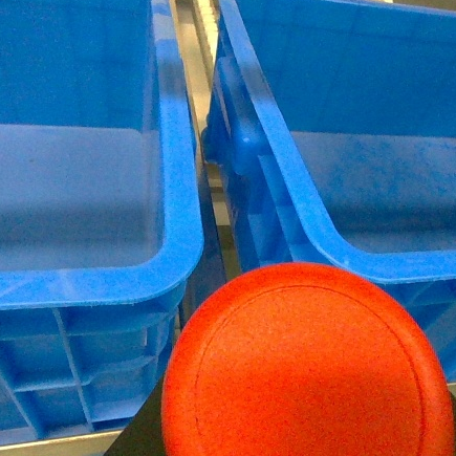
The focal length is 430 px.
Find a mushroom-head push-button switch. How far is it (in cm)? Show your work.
Position in the image: (306, 367)
Endpoints: (170, 359), (437, 359)
Span in the image = 437 − 170 = 267 px
True span ≈ 3.8 cm
Depth = focal length × true span / span in the image = 430 × 3.8 / 267 = 6.1 cm
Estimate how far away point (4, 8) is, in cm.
34.2
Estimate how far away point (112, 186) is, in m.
0.40
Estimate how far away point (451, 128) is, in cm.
55.5
